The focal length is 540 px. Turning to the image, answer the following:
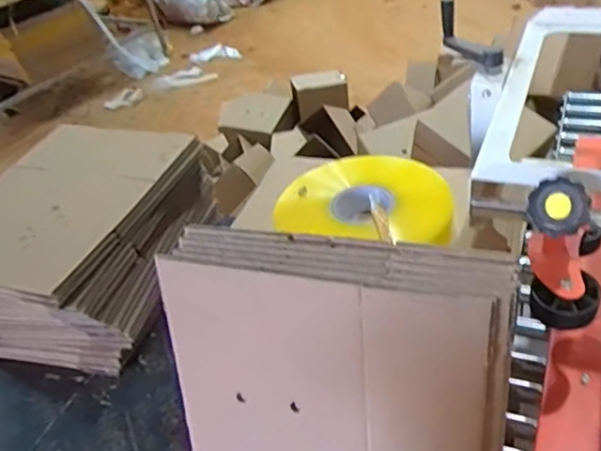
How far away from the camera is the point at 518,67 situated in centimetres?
90.1

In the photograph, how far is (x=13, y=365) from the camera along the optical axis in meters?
1.120

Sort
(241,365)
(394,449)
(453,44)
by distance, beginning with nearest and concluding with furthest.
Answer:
(394,449)
(241,365)
(453,44)

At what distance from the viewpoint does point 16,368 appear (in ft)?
3.628

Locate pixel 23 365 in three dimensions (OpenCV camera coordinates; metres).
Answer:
(-0.511, 0.266, 1.112)

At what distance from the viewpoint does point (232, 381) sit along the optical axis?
2.777 ft

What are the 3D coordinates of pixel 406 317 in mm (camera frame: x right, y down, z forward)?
(117, 100, 582)

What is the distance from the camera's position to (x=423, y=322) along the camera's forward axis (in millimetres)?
575

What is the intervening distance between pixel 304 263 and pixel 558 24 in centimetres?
73.8

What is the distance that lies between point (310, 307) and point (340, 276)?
220 millimetres

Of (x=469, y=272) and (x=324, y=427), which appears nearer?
(x=469, y=272)

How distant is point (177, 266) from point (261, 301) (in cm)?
14.9

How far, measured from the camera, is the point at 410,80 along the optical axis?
267.2 cm

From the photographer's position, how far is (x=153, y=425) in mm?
889

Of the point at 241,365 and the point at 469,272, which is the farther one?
the point at 241,365

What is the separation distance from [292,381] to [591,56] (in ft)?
4.496

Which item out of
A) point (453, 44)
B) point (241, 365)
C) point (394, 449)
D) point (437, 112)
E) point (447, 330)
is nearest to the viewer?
point (447, 330)

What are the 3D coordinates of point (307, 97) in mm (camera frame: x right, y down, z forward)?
(49, -624, 2729)

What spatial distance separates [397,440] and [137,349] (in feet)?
1.754

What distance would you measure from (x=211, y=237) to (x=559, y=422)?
1.669ft

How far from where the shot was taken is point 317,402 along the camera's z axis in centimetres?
88.3

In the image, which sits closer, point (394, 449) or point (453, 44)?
point (394, 449)

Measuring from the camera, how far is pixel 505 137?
0.736 m
